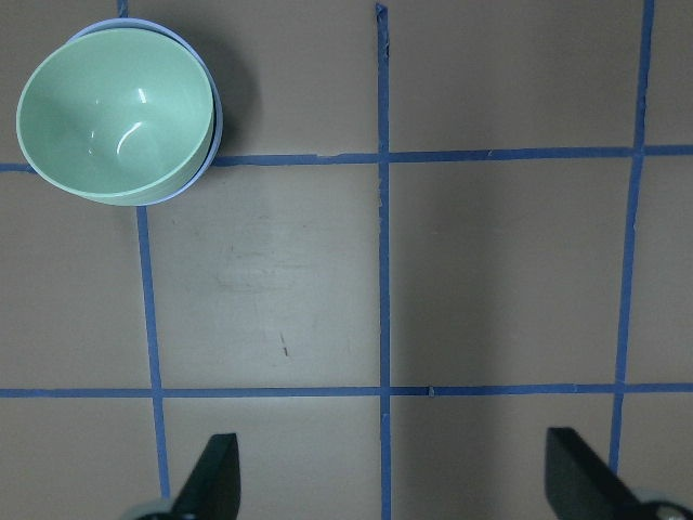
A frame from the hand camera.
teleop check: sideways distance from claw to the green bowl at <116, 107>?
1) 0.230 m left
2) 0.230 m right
1
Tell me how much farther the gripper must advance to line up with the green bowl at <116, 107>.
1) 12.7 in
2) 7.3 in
1
